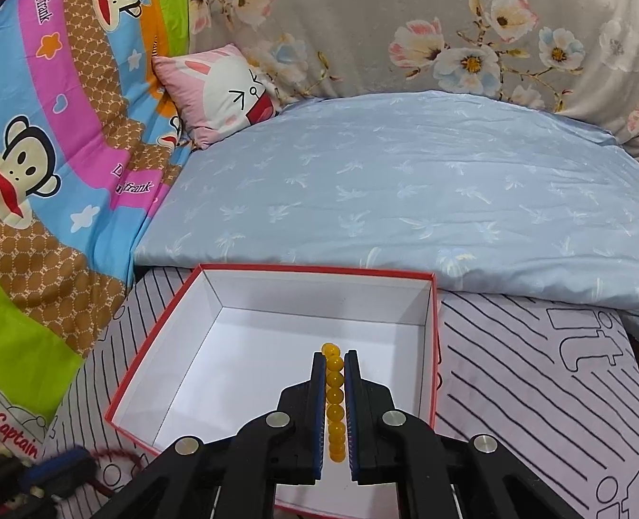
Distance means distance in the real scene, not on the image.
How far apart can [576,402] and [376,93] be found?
1.00 metres

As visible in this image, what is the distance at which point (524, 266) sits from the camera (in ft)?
0.82

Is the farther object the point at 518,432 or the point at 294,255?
the point at 294,255

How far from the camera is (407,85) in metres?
0.84

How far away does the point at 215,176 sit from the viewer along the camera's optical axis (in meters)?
0.56

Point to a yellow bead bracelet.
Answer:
(334, 398)

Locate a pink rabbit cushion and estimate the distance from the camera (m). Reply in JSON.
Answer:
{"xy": [220, 93], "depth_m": 0.748}

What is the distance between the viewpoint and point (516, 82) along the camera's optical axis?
67.3cm

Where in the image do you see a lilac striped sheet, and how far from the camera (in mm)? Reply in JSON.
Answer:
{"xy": [525, 373], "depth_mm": 195}

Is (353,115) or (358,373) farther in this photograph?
(353,115)

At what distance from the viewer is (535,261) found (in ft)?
0.82

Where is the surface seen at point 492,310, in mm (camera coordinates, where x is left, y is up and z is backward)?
(-172, -48, -254)

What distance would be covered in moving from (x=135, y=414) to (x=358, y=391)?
0.711 ft

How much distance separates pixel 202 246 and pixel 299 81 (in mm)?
830

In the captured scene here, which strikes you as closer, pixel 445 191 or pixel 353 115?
pixel 445 191

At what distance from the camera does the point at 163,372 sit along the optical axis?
0.23 meters

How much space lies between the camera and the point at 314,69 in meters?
0.87

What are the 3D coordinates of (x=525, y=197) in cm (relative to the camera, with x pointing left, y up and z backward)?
(-29.9, 10.0, -35.2)

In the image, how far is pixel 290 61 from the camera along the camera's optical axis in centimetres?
85.8

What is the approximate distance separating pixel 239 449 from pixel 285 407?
0.078 feet
